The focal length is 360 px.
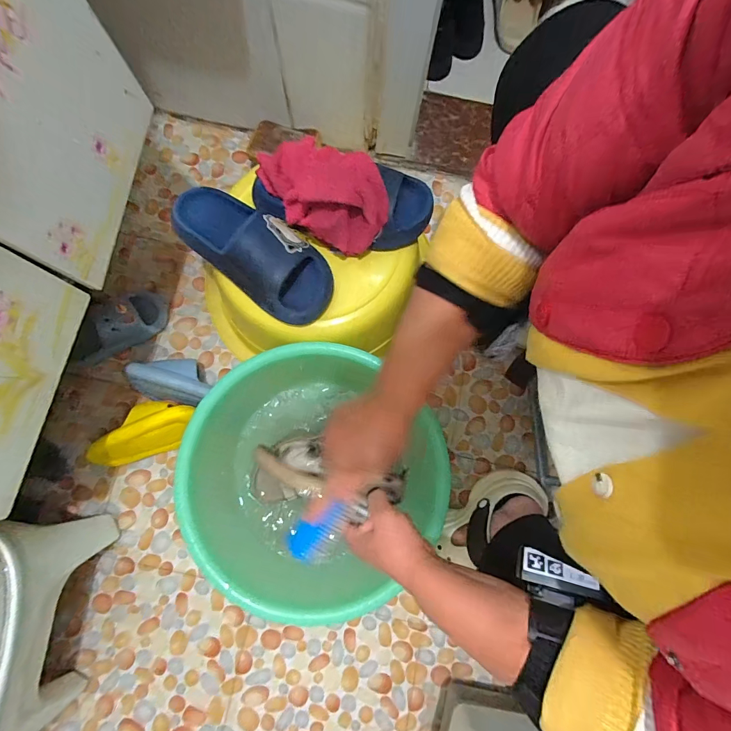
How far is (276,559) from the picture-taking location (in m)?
0.582

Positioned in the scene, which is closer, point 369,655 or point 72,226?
point 72,226

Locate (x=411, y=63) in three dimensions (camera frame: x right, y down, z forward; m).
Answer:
(0.076, -0.503, 0.608)

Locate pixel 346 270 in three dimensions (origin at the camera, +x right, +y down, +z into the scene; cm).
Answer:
(-3.0, -14.9, 57.0)

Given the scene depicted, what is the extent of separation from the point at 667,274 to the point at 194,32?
78.2 centimetres

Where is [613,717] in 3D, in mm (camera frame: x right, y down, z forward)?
(166, 236, 244)

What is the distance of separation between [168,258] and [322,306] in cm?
40.0

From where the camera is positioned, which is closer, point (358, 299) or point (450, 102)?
point (358, 299)

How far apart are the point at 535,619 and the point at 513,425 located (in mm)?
439

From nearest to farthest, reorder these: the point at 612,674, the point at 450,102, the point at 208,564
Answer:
the point at 612,674 < the point at 208,564 < the point at 450,102

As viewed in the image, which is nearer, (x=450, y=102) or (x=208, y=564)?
(x=208, y=564)

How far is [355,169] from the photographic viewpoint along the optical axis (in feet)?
1.611

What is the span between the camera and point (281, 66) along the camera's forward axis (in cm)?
64.0

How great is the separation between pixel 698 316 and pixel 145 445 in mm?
733

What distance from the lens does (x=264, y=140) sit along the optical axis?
71.3 cm

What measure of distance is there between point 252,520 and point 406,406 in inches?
16.40

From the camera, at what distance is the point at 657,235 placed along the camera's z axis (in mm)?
169

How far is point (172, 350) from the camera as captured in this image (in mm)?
709

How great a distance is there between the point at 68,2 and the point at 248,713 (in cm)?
97.9

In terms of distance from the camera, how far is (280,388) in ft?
2.318

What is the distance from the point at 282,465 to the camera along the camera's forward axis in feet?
1.449

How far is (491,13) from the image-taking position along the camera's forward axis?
771mm

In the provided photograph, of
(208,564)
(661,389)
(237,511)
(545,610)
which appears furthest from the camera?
(237,511)
